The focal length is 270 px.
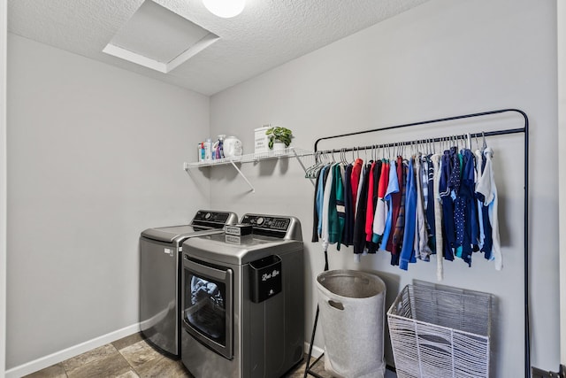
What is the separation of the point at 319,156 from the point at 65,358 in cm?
253

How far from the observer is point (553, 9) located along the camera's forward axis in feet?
4.26

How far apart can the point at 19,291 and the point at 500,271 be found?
121 inches

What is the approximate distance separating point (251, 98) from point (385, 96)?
1.35 m

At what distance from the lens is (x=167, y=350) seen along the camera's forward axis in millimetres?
2148

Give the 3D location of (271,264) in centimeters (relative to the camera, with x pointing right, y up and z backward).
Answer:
(-8, -49, -180)

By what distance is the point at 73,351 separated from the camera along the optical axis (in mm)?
2170

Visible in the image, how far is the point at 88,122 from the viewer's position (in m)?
2.29

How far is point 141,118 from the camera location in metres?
2.62

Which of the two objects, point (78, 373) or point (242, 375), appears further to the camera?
point (78, 373)

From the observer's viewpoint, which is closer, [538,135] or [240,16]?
[538,135]

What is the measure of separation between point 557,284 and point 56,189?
318 centimetres

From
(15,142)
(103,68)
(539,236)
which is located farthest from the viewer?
(103,68)

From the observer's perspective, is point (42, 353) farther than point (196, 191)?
No

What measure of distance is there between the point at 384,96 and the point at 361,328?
4.76ft

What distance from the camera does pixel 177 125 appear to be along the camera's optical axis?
2.88 metres

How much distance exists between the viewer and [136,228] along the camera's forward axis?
255 cm

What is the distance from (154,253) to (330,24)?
7.31ft

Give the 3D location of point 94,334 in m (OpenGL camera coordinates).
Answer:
(-1.58, -1.21, -2.29)

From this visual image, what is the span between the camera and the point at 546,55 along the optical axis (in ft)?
4.29

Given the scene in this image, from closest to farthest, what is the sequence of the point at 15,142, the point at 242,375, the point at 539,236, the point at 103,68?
the point at 539,236, the point at 242,375, the point at 15,142, the point at 103,68

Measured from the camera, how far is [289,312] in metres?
1.96

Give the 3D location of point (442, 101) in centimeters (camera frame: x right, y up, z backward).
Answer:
(94, 51, -161)
